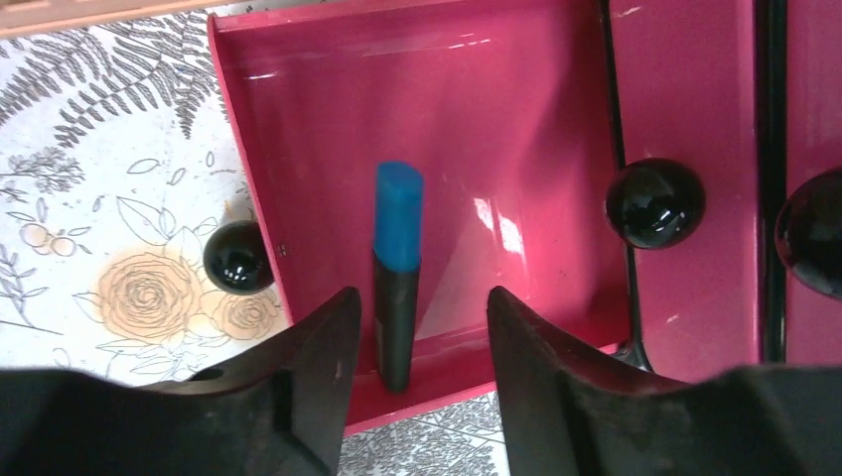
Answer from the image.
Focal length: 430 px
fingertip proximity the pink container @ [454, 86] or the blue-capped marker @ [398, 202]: The blue-capped marker
